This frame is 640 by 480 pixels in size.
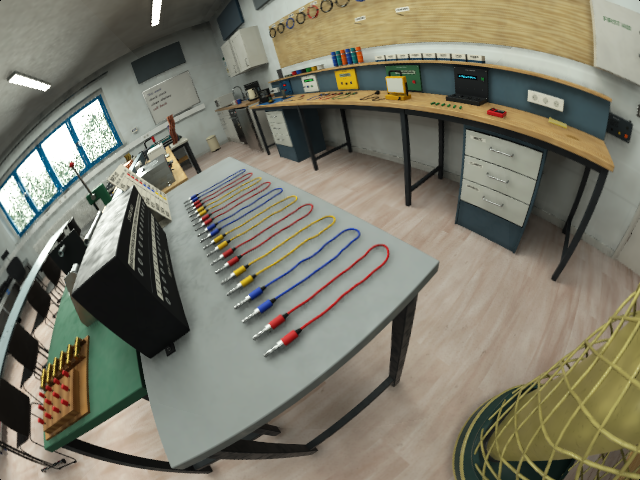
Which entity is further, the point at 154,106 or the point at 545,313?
the point at 154,106

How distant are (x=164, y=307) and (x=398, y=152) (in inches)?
102.88

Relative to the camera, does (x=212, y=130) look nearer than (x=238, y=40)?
No

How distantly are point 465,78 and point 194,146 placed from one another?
5682mm

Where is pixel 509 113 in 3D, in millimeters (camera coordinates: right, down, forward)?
(1131, -755, 980)

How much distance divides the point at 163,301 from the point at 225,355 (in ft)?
0.494

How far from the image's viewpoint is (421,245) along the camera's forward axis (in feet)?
5.131

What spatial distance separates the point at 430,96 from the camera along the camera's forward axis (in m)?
1.437

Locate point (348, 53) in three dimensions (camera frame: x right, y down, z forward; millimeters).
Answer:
(284, -1858, 1886)

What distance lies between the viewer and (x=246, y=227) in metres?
0.627

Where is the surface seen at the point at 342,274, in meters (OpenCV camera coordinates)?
(0.041, 0.063, 0.433)

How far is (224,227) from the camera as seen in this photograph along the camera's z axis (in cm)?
65.7

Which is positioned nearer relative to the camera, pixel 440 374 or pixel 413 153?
pixel 440 374

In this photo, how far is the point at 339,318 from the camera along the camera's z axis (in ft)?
1.211

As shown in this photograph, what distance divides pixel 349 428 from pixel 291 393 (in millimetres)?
860

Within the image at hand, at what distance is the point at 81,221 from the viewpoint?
3681mm

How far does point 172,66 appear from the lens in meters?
3.682

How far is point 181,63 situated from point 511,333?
22.148ft

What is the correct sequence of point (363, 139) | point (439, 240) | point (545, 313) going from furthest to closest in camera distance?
1. point (363, 139)
2. point (439, 240)
3. point (545, 313)

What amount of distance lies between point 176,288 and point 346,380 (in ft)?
3.001

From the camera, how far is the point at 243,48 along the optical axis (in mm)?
2840

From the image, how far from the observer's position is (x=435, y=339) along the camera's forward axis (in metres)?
1.068

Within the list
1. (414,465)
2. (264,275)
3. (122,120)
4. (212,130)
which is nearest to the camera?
(264,275)
